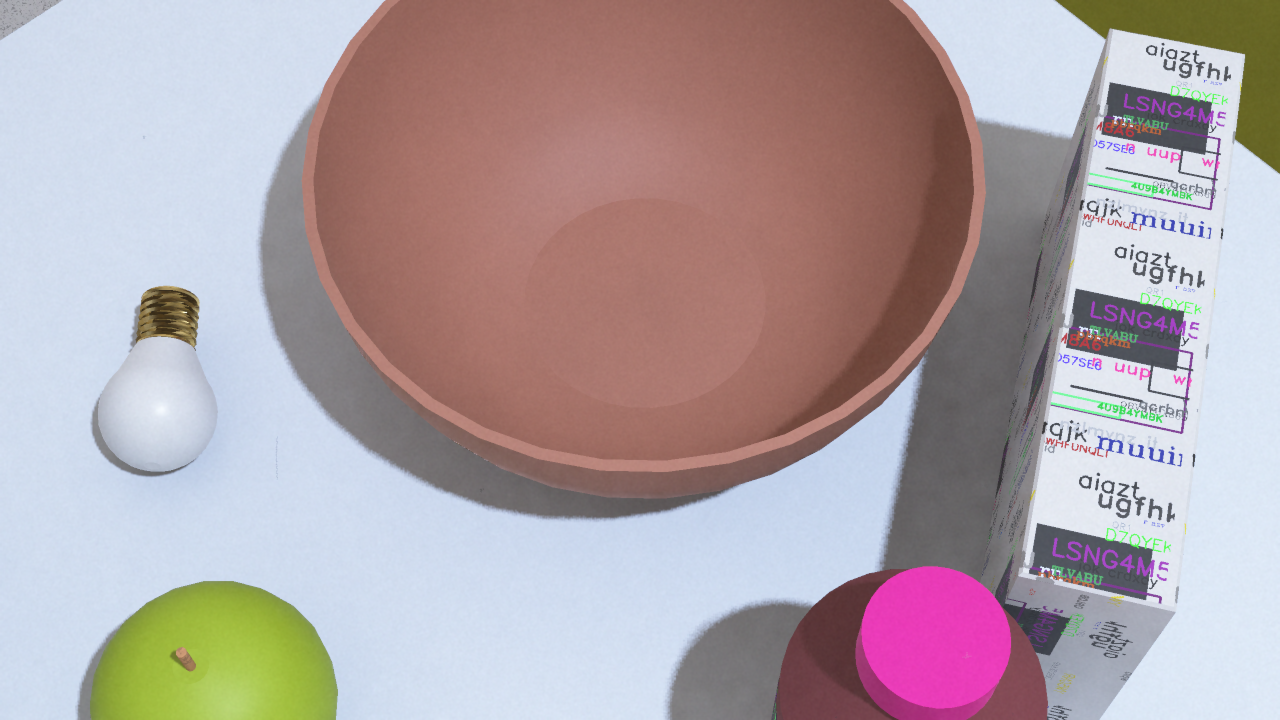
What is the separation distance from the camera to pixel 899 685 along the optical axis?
367mm

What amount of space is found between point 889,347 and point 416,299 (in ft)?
0.44

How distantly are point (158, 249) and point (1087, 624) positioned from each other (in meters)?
0.30

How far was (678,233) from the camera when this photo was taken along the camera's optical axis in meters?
0.56

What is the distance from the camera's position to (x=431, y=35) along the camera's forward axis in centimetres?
52.5

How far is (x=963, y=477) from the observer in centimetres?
52.2

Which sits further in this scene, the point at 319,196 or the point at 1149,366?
the point at 319,196

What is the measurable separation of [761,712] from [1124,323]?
0.463 ft

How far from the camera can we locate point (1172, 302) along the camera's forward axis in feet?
1.45

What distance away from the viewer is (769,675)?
0.49 metres

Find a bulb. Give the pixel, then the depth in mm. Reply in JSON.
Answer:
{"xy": [160, 388], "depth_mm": 502}

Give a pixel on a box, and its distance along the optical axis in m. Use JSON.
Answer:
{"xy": [1115, 369], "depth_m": 0.435}

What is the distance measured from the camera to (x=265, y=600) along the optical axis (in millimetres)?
459

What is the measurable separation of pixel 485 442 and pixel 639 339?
0.10 metres

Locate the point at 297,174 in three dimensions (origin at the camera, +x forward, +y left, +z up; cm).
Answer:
(57.2, 10.6, 5.7)

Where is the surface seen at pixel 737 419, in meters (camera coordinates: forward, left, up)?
(0.522, -0.028, -0.017)

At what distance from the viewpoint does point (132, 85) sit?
588mm

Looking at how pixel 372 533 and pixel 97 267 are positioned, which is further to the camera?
pixel 97 267

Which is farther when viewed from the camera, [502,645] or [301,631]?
[502,645]
